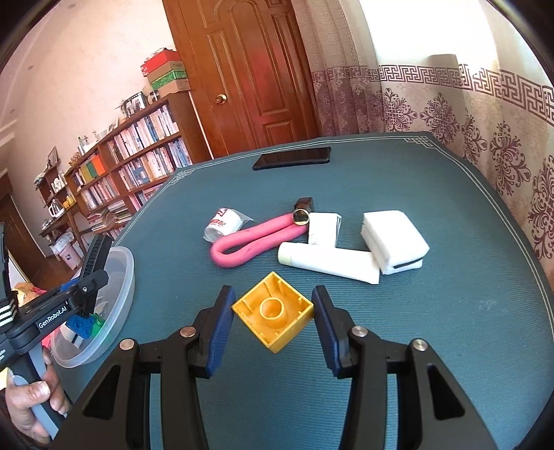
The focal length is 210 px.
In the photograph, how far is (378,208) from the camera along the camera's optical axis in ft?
0.822

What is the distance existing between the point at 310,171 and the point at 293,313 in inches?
12.54

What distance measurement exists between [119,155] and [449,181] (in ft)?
6.192

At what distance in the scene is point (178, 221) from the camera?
1.212ft

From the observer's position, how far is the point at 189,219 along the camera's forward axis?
14.17 inches

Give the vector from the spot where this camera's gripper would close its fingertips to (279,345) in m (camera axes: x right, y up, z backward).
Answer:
(0.002, -0.019, 0.029)

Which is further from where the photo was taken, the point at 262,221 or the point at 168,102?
the point at 168,102

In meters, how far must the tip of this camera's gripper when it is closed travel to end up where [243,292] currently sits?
0.090

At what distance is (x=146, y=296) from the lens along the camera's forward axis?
23.9 centimetres

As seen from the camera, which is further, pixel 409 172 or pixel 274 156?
pixel 274 156

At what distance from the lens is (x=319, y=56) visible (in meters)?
0.595

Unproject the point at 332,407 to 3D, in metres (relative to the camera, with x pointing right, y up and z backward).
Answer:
(0.042, -0.121, -0.111)

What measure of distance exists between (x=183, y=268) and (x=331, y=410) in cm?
23.6

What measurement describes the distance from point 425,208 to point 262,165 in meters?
0.328

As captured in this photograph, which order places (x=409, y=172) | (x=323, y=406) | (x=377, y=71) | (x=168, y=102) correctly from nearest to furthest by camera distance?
(x=323, y=406) < (x=409, y=172) < (x=377, y=71) < (x=168, y=102)

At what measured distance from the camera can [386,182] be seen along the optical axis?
11.45 inches

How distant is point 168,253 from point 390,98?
640 millimetres

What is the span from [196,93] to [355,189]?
1.346 m

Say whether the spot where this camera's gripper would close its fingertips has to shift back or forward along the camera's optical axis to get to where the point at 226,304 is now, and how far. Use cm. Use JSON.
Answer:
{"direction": "back", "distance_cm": 3.1}

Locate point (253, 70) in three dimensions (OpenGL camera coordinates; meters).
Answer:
(-0.116, 1.014, -1.000)

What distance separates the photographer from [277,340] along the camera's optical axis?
3.74 inches

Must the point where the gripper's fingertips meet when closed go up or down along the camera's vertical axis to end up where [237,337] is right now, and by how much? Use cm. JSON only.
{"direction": "down", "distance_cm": 5.4}

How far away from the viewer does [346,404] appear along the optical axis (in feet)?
0.359

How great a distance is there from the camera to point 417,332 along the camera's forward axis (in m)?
0.130

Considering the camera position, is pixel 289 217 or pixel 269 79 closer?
pixel 289 217

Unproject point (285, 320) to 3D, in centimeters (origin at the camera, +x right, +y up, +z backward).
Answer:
(0.7, -4.2, -10.3)

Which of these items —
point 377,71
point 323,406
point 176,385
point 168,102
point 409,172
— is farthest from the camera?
point 168,102
